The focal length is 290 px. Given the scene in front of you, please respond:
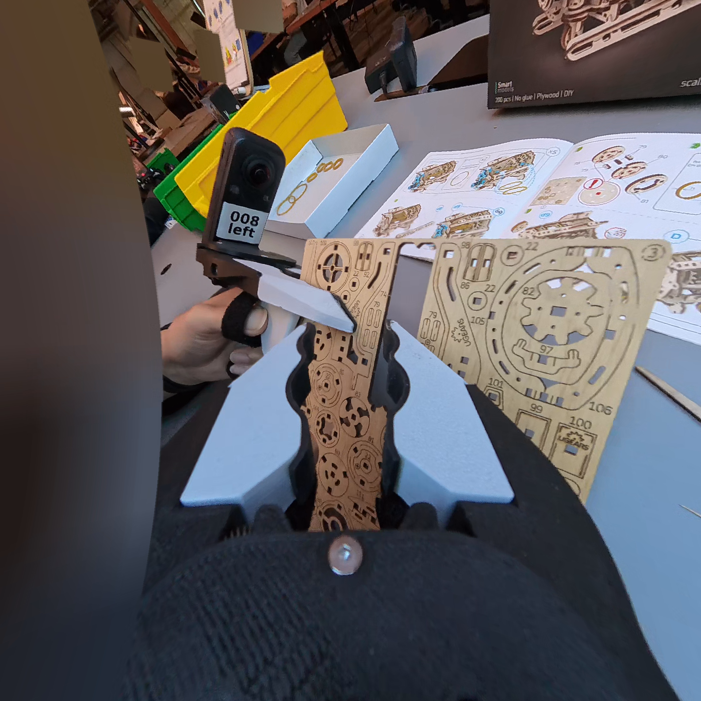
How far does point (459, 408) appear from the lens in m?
0.09

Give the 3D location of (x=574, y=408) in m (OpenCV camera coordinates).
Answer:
(0.075, 0.019, 0.099)

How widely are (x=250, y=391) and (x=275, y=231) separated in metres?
0.41

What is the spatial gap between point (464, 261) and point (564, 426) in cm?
7.2

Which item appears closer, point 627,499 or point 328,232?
point 627,499

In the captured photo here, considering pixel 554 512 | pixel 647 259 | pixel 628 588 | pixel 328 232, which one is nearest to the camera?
pixel 554 512

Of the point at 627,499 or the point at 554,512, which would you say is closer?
the point at 554,512

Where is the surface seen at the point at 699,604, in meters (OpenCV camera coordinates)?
(0.125, 0.091, 0.105)

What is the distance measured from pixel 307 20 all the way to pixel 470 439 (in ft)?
10.06

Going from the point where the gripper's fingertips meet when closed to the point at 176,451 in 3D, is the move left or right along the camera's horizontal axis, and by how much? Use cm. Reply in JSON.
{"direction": "left", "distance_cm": 4.1}

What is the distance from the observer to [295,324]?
182 millimetres

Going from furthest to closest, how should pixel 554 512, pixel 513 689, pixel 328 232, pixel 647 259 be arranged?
pixel 328 232
pixel 647 259
pixel 554 512
pixel 513 689

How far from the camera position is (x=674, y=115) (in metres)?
0.20

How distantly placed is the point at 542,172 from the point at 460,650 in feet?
1.00

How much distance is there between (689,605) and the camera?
0.11 metres

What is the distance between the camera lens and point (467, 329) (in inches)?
4.84

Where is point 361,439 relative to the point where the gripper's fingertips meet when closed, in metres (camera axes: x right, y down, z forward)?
(0.007, 0.060, 0.001)

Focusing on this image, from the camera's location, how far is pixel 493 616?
0.04m

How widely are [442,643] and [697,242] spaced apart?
0.769 ft

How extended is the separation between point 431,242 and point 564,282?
55mm

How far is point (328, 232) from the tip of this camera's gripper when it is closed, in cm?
25.7

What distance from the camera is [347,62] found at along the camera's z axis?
268.2 centimetres

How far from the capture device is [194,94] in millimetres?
4147

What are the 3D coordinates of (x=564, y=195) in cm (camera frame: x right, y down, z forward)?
(15.5, -11.2, 21.3)

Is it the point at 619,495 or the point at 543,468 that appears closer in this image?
the point at 543,468

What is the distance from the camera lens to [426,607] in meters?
0.04

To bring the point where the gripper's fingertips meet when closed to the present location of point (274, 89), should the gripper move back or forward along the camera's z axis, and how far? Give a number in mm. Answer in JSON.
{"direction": "forward", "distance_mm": 438}
